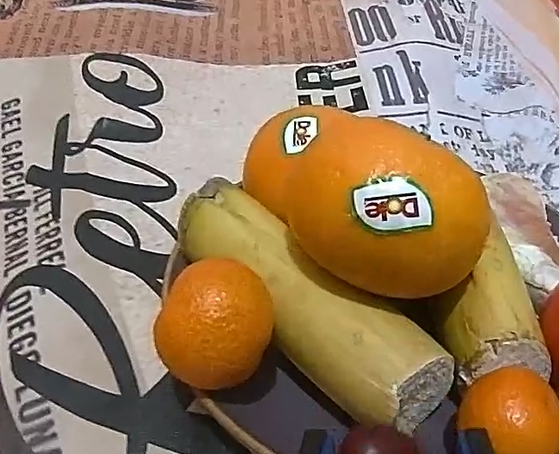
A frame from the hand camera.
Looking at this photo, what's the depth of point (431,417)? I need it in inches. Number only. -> 6
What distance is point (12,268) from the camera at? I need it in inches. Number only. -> 9
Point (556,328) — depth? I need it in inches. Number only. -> 6
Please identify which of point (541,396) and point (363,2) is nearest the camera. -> point (541,396)
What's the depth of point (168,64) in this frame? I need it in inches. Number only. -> 13
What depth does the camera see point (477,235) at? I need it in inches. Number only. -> 6
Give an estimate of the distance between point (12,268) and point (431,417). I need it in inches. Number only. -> 7
